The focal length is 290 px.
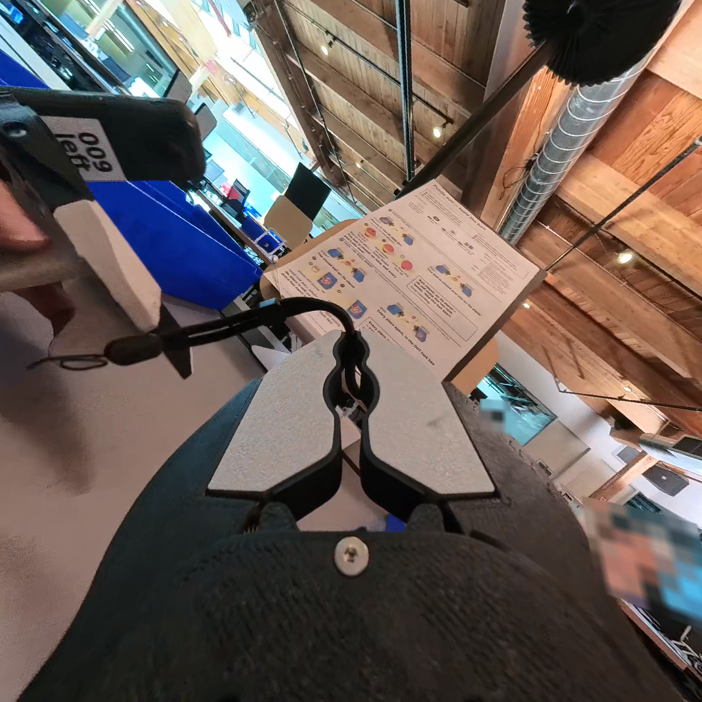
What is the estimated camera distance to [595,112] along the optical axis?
1.725 m

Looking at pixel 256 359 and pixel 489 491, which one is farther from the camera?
pixel 256 359

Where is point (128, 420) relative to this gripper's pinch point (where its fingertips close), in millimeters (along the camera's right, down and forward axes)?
(-155, 56, 61)

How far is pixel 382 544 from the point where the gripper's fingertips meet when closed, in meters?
0.102

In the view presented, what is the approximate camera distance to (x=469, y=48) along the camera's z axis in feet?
9.398

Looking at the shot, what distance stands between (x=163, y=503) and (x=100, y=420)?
7.02 inches

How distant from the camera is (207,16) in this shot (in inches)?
182.92

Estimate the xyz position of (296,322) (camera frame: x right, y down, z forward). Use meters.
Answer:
(-0.075, -0.039, 0.403)

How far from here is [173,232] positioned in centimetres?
33.6

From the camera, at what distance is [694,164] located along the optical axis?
7.384 feet

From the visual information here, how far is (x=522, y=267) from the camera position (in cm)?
55.9

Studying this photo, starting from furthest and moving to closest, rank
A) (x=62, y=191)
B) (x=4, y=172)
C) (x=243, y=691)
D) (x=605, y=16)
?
(x=605, y=16) > (x=4, y=172) > (x=62, y=191) > (x=243, y=691)

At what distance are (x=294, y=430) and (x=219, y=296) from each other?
1.494ft

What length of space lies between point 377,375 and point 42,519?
0.165 metres

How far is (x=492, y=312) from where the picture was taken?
0.481m

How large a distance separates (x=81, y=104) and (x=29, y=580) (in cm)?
23.4

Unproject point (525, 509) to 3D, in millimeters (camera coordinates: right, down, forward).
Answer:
(36, 33, 61)

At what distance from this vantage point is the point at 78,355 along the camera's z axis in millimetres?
162

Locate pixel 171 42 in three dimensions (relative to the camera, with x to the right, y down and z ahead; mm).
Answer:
(-2889, -4951, 4734)

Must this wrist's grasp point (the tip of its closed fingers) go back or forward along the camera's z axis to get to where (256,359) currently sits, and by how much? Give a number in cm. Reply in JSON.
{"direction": "forward", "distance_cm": 32.8}

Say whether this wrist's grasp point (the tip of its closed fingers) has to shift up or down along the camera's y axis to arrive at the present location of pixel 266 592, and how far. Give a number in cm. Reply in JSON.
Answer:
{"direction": "down", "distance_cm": 4.5}

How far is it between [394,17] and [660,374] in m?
6.024

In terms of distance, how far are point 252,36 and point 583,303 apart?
674.3cm

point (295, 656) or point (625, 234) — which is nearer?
point (295, 656)

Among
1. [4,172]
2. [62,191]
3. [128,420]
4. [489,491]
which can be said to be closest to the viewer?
[489,491]

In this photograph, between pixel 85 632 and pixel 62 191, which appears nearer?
pixel 85 632

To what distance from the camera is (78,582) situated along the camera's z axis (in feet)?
0.411
